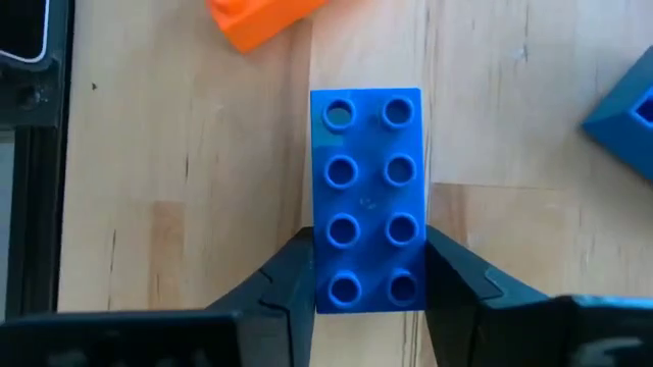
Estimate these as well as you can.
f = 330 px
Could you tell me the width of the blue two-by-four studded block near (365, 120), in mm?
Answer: My estimate is 30 millimeters.
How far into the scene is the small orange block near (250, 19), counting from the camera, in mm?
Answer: Somewhere near 104 millimeters.
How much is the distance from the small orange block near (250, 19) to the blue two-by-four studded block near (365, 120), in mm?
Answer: Looks like 50 millimeters.
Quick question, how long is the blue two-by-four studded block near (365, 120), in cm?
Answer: Best guess, 6.1 centimeters.
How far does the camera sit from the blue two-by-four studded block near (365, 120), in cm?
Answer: Maybe 9.2 centimeters.
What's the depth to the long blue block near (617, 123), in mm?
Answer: Maybe 93 millimeters.
